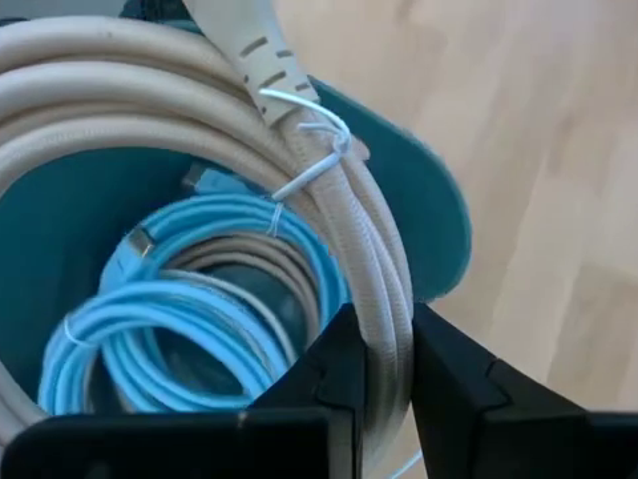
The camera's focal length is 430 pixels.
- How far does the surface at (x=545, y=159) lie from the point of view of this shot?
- Around 30.2 centimetres.
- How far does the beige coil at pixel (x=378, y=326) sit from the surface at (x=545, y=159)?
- Around 27.5 centimetres.
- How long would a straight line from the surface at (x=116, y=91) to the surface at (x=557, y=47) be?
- Around 34.5 centimetres.
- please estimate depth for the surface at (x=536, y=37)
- Around 32.2 centimetres.
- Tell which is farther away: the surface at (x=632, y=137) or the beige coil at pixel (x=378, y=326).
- The surface at (x=632, y=137).
